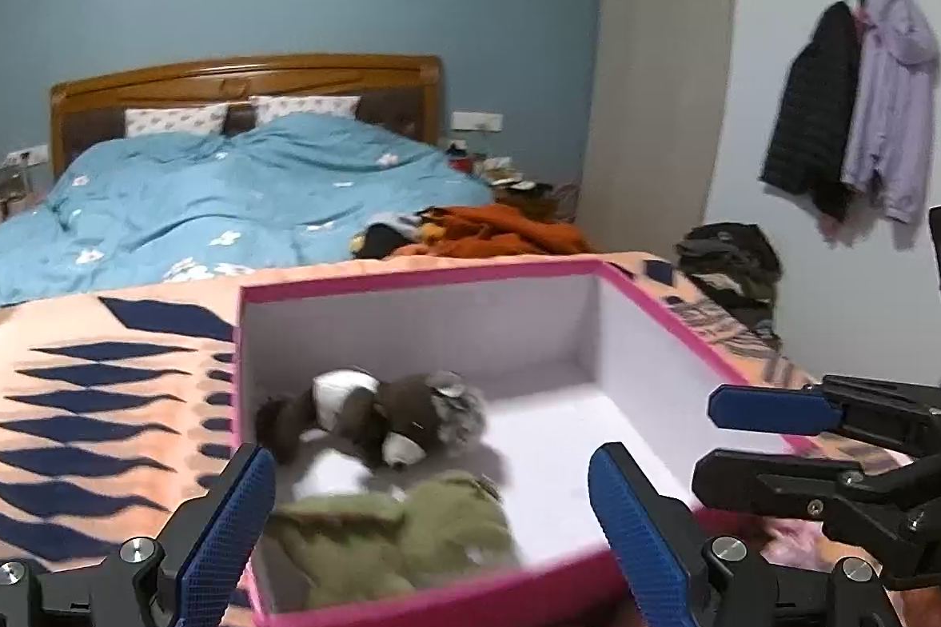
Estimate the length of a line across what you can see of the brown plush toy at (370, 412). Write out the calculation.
Physical size ~ 6.2 cm
Edge pixels: (369, 468), (371, 376)
Size in the image = sqrt((371 - 369)**2 + (468 - 376)**2) = 92 px
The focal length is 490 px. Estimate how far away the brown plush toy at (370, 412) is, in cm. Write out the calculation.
Depth = focal length * physical size / size in the image = 490 * 6.2 / 92 = 33.0 cm
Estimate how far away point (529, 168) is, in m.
2.375
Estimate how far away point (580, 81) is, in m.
2.197
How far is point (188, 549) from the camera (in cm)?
7.1
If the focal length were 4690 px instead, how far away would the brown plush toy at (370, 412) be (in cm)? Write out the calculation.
Depth = focal length * physical size / size in the image = 4690 * 6.2 / 92 = 316.1 cm
